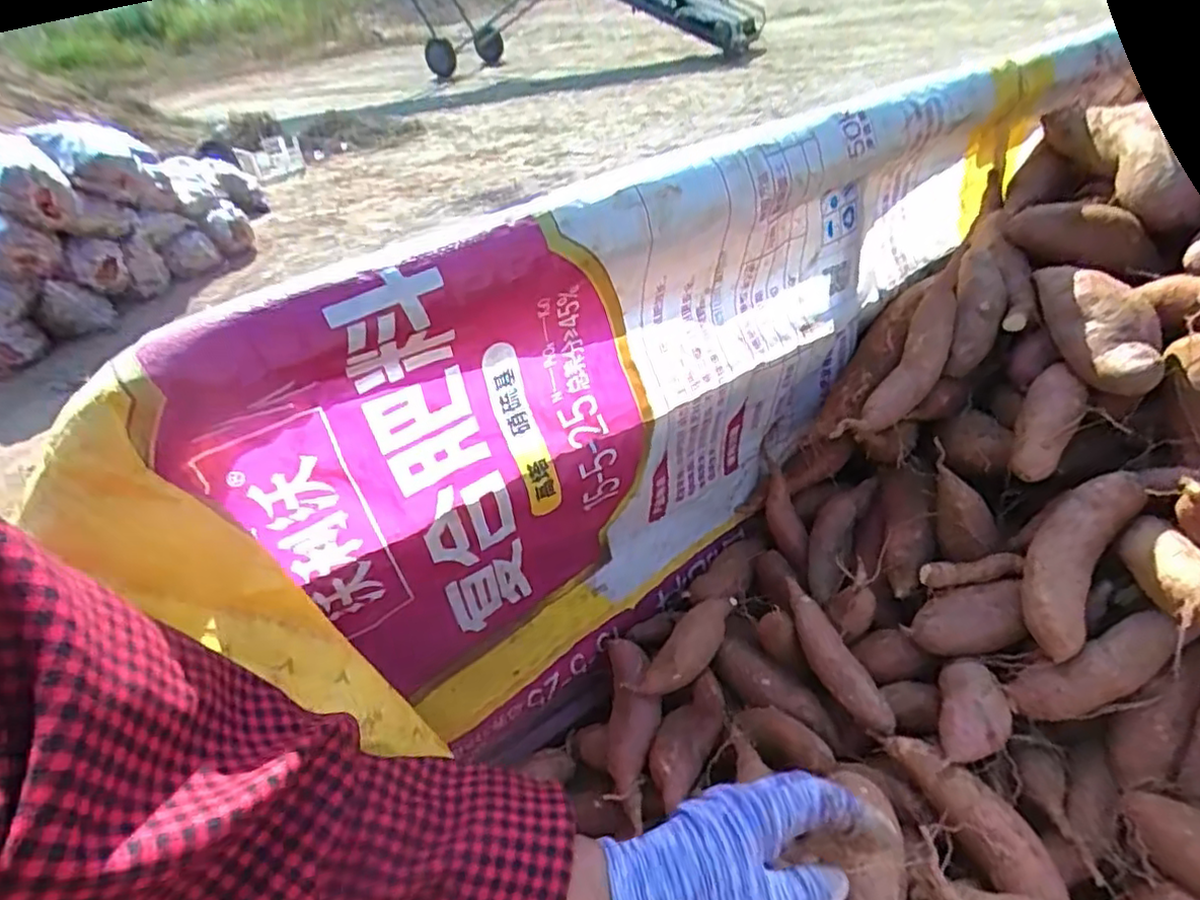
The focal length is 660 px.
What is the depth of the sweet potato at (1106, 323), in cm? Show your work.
Opposite edges: (1045, 324), (1160, 324)
Real size: about 9.2 cm
Size in the image = 1160 - 1045 = 115 px
Depth = focal length * real size / size in the image = 660 * 9.2 / 115 = 52.8 cm
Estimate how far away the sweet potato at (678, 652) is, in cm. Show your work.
Opposite edges: (725, 597), (656, 695)
Real size: about 10.3 cm
Size in the image = sqrt((725 - 656)^2 + (695 - 597)^2) = 120 px
Depth = focal length * real size / size in the image = 660 * 10.3 / 120 = 56.7 cm
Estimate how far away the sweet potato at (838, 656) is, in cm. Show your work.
Opposite edges: (786, 579), (895, 729)
Real size: about 15.0 cm
Size in the image = sqrt((895 - 786)^2 + (729 - 579)^2) = 185 px
Depth = focal length * real size / size in the image = 660 * 15.0 / 185 = 53.5 cm
